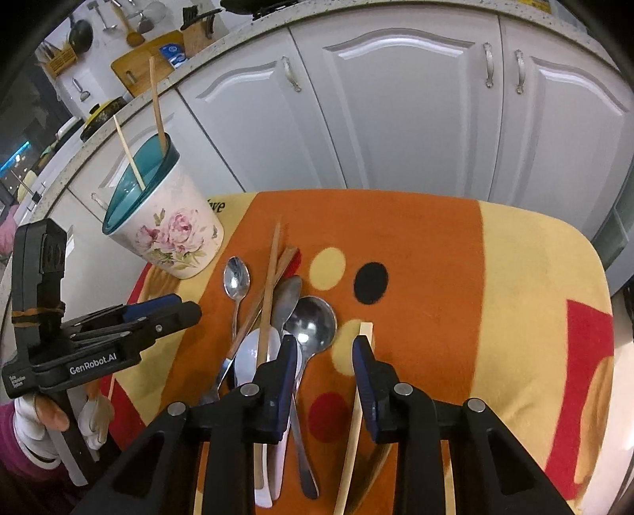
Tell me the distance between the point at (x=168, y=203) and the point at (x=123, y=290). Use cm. 58.4cm
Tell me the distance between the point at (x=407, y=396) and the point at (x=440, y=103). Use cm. 57.6cm
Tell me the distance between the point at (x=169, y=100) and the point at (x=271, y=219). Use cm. 70.5cm
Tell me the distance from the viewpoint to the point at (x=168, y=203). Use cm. 18.6cm
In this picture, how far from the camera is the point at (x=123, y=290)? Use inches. 21.9in
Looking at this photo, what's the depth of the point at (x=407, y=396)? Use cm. 7.3cm
